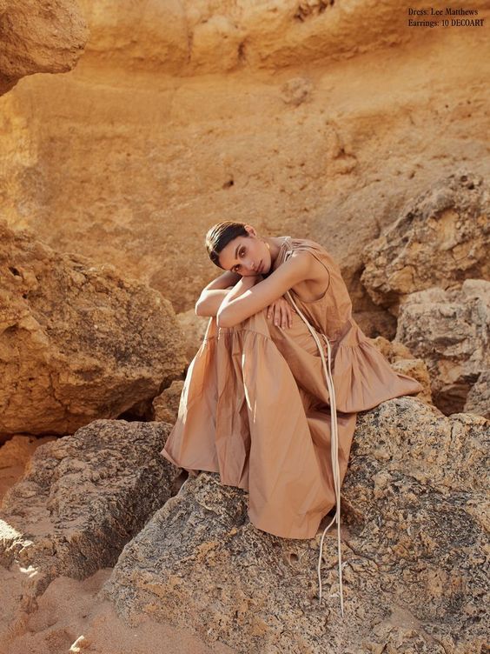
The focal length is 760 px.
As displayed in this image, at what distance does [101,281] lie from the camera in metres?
4.57

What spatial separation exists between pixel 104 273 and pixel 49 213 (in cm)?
328

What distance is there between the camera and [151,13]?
304 inches

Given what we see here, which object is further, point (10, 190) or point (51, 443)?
point (10, 190)

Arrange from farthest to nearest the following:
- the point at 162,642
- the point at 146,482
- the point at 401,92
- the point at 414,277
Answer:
the point at 401,92
the point at 414,277
the point at 146,482
the point at 162,642

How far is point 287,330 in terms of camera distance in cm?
315

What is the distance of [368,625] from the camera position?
2664mm

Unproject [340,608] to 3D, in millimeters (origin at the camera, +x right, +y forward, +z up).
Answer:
(340, 2709, -1004)

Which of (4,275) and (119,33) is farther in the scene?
(119,33)

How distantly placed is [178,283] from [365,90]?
267cm

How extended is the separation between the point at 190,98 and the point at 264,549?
20.0 ft

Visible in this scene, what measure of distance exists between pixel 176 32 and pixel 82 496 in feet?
19.0

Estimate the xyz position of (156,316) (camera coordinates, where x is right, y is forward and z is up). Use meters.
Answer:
(-0.54, 4.68, 0.06)

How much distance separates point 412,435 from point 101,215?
5288 mm

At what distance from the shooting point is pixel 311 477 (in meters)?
2.90

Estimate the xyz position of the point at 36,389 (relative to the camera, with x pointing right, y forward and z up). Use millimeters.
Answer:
(-1172, 4273, -350)

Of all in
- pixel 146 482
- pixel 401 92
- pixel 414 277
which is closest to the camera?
pixel 146 482

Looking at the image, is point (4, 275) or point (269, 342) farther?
point (4, 275)

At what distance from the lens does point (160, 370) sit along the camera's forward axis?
4.55 metres

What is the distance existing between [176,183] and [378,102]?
2147 mm

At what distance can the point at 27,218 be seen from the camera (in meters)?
7.55

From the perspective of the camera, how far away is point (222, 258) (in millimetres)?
3250

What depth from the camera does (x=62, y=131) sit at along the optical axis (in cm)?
779
